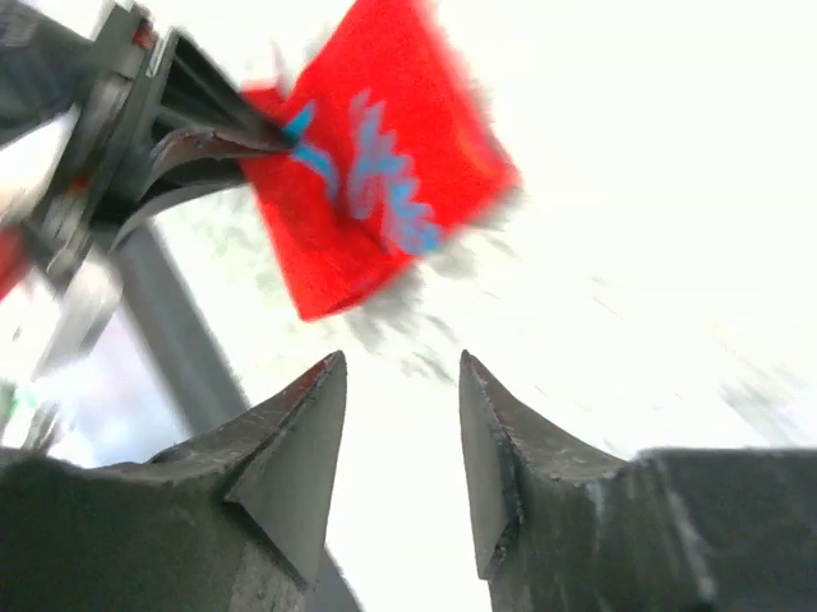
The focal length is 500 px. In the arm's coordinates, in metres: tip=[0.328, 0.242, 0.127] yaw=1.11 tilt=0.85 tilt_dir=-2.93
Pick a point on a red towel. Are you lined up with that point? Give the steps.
Red towel: pixel (398, 160)
Going straight down, the gripper lands at: (547, 295)
Offset right in the image ~ -0.081 m
Offset up in the image ~ 0.064 m
Image right, in the arm's axes = (cos(yaw), sin(yaw)) = (cos(1.11), sin(1.11)) = (0.445, 0.896)
Image up, in the arm's axes = (-sin(yaw), cos(yaw)) = (-0.896, 0.445)
Move = offset right * image right + offset up * image up = -0.081 * (0.445, 0.896) + 0.064 * (-0.896, 0.445) = (-0.093, -0.044) m
Goal = tip + move = (0.328, 0.242) + (-0.093, -0.044) = (0.235, 0.198) m
Distance to move = sqrt((-0.093)**2 + (-0.044)**2) = 0.103 m
Lined up (within 0.02 m)? 0.103 >= 0.02, so no
